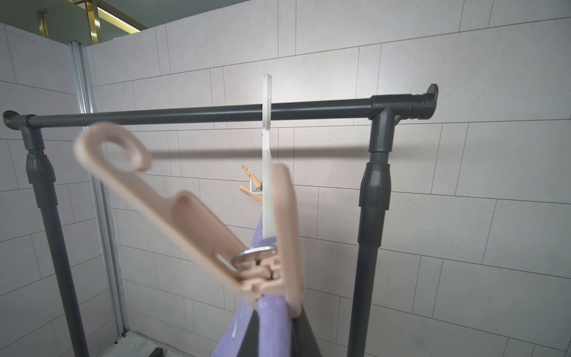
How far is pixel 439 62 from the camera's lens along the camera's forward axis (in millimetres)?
334

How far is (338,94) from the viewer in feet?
1.289

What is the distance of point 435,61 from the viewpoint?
1.101 feet

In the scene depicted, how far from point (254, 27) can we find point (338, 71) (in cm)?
19.8

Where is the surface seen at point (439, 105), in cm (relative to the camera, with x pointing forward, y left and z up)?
(34.6, -28.3, 13.5)

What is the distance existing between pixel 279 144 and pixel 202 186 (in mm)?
249

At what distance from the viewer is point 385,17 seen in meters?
0.346

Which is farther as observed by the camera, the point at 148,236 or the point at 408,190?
the point at 148,236

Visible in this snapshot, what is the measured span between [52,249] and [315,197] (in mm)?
538

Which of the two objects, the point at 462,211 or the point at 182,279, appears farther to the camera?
the point at 182,279

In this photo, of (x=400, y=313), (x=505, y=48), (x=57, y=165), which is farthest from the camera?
(x=57, y=165)

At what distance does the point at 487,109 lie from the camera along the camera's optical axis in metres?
0.326

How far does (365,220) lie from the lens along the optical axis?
0.766 ft

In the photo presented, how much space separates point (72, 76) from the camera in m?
0.627

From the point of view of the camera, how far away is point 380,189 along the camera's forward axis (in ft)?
0.718

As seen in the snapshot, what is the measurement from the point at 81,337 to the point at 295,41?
748 mm

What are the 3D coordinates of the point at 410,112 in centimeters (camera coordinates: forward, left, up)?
(20.5, -13.8, 7.3)

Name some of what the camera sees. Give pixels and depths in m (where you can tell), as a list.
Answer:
- peach plastic clothespin (198, 222)
- black metal clothes rail (198, 112): 0.264 m
